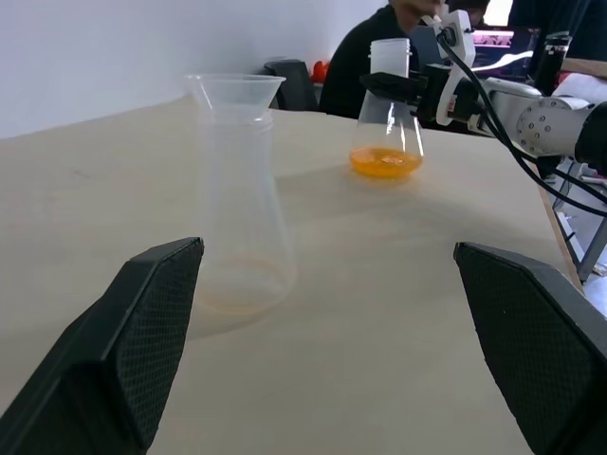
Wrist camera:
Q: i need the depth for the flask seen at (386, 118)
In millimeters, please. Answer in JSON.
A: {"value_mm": 429}
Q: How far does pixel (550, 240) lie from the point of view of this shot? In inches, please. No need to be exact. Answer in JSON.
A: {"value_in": 13}
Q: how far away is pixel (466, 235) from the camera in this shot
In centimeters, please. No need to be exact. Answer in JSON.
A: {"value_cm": 34}
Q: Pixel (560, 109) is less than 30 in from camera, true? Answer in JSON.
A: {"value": true}
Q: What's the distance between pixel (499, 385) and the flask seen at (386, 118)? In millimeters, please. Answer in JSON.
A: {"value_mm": 389}
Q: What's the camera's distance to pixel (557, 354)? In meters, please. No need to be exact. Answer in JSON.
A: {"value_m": 0.06}
